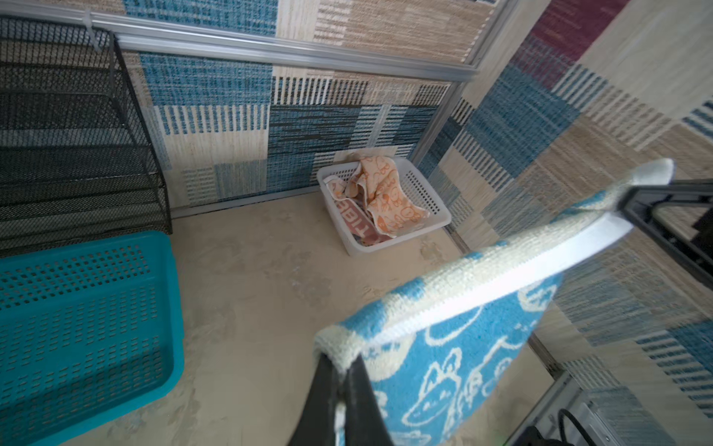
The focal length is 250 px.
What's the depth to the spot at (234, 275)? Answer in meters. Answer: Roughly 0.564 meters.
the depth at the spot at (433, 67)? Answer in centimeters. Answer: Roughly 64.1 centimeters.
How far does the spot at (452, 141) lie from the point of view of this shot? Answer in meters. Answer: Roughly 0.835 meters.
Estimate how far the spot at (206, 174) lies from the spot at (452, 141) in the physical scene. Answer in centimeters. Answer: Roughly 74.7 centimeters.
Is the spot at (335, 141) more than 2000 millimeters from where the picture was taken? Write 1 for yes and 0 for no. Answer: 0
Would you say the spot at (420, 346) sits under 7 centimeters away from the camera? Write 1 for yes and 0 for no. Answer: 0
